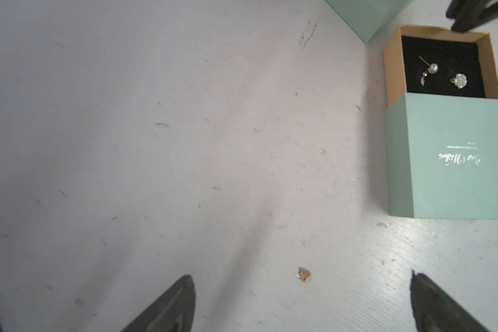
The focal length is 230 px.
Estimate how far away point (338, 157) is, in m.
0.197
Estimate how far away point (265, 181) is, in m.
0.187
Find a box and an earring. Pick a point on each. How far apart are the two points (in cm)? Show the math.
Box: pixel (450, 145), depth ~ 16.9 cm
Earring: pixel (459, 80), depth ~ 20.0 cm
Offset in the image plane ~ 6.1 cm
Depth offset = 20.0 - 16.9 = 3.1 cm
Distance = sqrt(offset in the image plane**2 + depth offset**2) = sqrt(6.1**2 + 3.1**2) = 6.8 cm
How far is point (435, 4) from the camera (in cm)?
23.6
